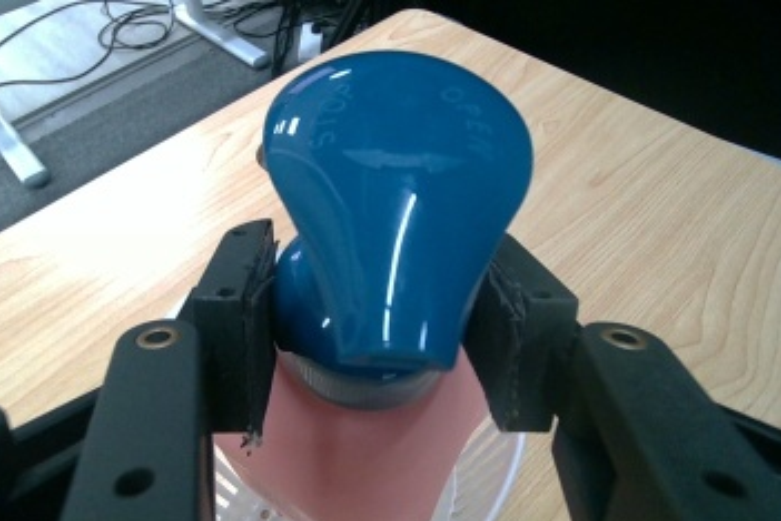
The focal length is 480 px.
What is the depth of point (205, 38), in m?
1.670
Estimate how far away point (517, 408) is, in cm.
8.5
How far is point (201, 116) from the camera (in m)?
1.437
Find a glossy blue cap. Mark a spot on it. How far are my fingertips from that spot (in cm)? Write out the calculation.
Where the fingertips would meet: pixel (377, 276), depth ≈ 11.2 cm
Glossy blue cap: pixel (401, 152), depth ≈ 7.4 cm
Forward = object depth - fingertip depth = 7.4 - 11.2 = -3.8 cm
Right of the fingertips ≈ 0.0 cm
Down from the fingertips ≈ -2.0 cm
Straight-line distance = √(forward² + right² + down²) = √((-3.8)² + 0.0² + (-2.0)²) = 4.3 cm
